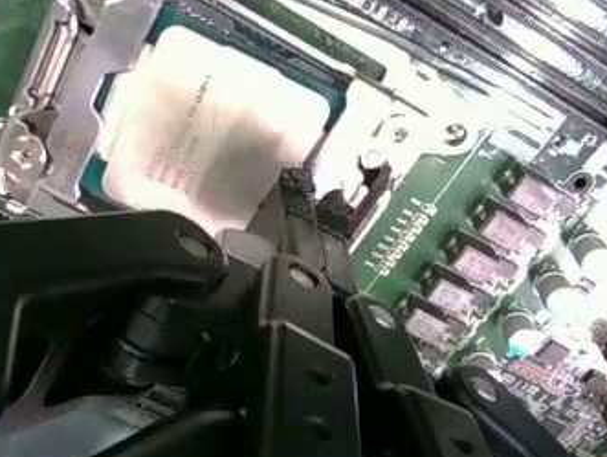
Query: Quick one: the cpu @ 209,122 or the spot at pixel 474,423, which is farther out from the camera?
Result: It would be the cpu @ 209,122.
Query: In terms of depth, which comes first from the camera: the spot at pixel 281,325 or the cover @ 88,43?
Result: The spot at pixel 281,325 is closer to the camera.
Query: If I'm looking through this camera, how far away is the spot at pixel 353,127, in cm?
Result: Around 16 centimetres.
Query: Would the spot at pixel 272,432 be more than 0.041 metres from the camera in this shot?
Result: yes
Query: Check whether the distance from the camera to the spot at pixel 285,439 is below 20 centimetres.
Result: yes
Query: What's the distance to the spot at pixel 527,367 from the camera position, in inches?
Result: Looks like 8 inches.
